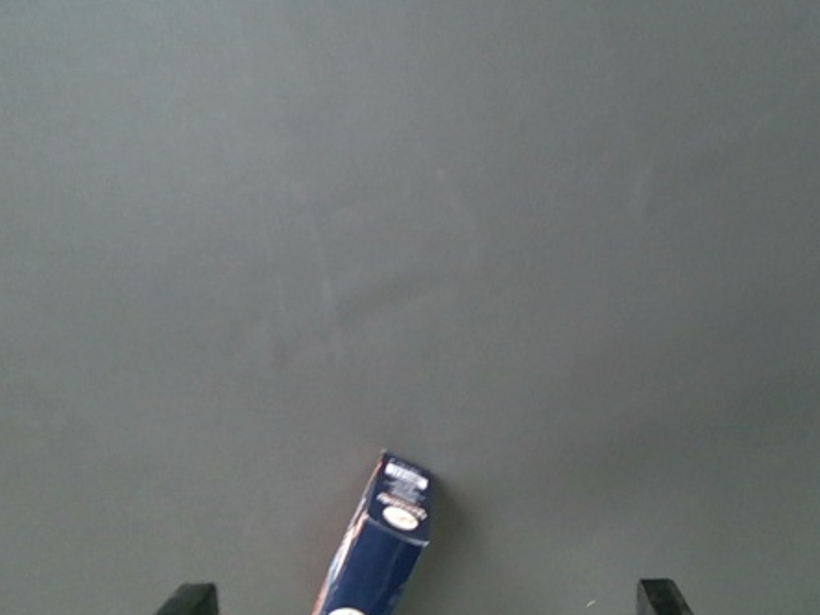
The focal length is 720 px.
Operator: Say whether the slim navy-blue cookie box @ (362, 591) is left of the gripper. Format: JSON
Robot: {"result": true}
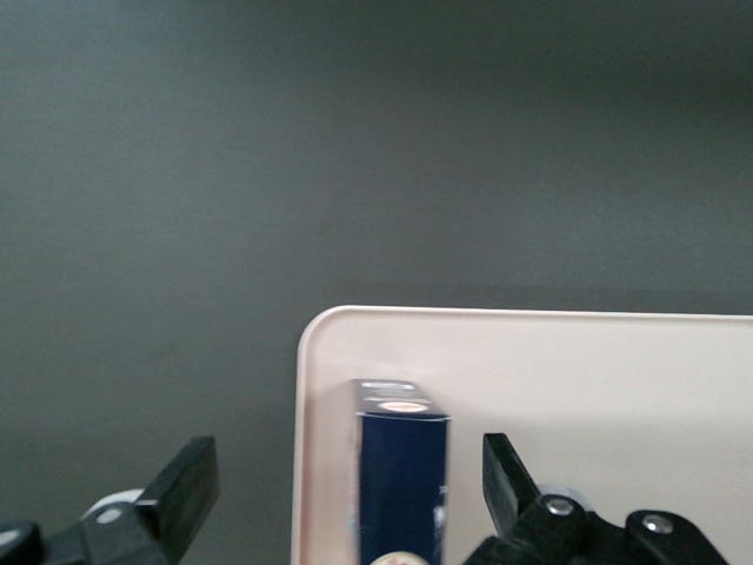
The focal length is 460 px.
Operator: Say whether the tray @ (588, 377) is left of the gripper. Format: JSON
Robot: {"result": false}
